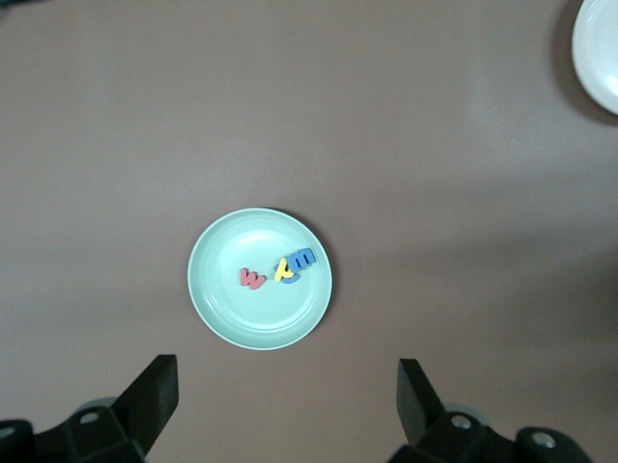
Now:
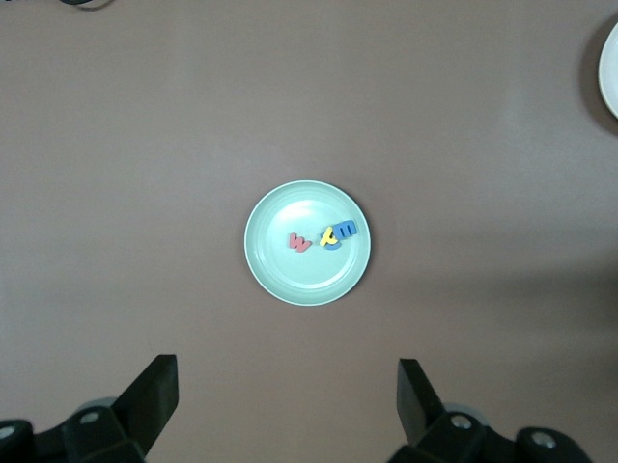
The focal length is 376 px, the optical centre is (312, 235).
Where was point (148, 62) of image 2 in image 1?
[53, 86]
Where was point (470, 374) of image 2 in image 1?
[461, 405]
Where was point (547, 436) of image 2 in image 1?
on the gripper
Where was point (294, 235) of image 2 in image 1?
[245, 271]
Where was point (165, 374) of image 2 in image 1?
on the gripper
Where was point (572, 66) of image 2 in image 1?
[541, 46]
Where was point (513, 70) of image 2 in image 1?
[475, 57]
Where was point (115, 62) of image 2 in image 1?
[14, 89]
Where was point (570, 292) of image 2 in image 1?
[563, 304]
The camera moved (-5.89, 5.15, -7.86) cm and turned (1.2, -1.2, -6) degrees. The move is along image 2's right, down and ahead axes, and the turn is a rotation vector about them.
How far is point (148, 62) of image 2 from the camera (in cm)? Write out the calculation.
Match in image 1: (53, 86)
Lens distortion: small
With the camera's turn undone = (53, 86) rotated by (-1.2, 1.2, 6) degrees = (83, 72)
Parallax in x = 83 - 148 = -65 px
Pixels from centre = 83 - 312 = -229 px
Depth = (focal length * move right - pixels from centre * move ahead) / parallax = (376 * (-5.89) - (-229) * (-7.86)) / (-65) = (-2214.64 - 1799.94) / (-65) = -4014.58 / (-65) = 61.8 cm
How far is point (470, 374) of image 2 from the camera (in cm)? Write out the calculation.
Match in image 1: (461, 405)
Lens distortion: small
With the camera's turn undone = (461, 405) rotated by (-1.2, 1.2, 6) degrees = (452, 431)
Parallax in y = 431 - 374 = 57 px
Pixels from centre = 431 - 235 = 196 px
Depth = (focal length * move down - pixels from centre * move ahead) / parallax = (376 * 5.15 - 196 * (-7.86)) / 57 = (1936.4 - (-1540.56)) / 57 = 3476.96 / 57 = 61.0 cm
